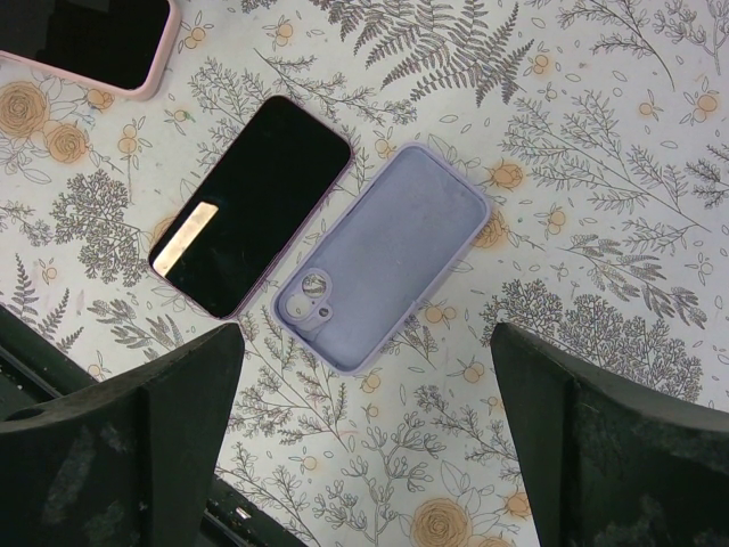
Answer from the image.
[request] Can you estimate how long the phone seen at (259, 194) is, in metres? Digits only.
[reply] 0.143
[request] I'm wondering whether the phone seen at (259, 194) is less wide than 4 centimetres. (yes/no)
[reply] no
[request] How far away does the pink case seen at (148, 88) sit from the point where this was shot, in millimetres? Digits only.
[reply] 301
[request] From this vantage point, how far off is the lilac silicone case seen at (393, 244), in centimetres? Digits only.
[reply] 29.9
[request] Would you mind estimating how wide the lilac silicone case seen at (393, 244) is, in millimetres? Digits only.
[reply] 76
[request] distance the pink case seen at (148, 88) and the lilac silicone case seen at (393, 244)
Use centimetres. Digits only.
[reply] 19.8
